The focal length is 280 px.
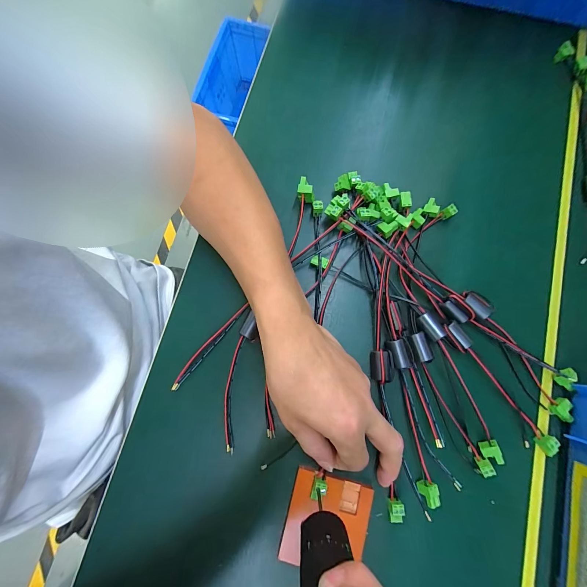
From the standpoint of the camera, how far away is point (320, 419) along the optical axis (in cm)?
21.0

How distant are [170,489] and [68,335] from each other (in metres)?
0.172

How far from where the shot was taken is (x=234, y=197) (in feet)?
0.801

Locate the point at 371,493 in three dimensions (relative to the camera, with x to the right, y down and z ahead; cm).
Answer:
(7.1, 18.3, 25.8)

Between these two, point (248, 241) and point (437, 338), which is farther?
point (437, 338)

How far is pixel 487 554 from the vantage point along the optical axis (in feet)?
0.838

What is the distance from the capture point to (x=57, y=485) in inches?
11.65

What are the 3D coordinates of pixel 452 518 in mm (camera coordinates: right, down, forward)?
(149, 210, 263)

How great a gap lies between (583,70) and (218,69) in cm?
112.4

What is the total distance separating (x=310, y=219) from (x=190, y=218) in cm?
13.1

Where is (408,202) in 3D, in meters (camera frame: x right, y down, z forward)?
(0.127, -0.100, 0.310)

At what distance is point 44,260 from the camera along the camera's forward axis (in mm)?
187

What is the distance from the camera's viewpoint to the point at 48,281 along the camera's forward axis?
0.197m

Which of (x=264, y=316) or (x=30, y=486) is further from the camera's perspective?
(x=30, y=486)

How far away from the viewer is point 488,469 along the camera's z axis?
257mm

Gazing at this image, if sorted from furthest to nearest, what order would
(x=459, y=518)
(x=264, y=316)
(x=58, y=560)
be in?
1. (x=58, y=560)
2. (x=459, y=518)
3. (x=264, y=316)

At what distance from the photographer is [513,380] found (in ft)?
0.933

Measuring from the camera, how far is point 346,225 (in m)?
0.300

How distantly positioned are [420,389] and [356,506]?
0.124 metres

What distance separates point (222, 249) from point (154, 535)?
270 millimetres

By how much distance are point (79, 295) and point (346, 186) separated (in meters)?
0.273

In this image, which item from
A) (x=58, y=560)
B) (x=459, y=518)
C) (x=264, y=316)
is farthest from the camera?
(x=58, y=560)
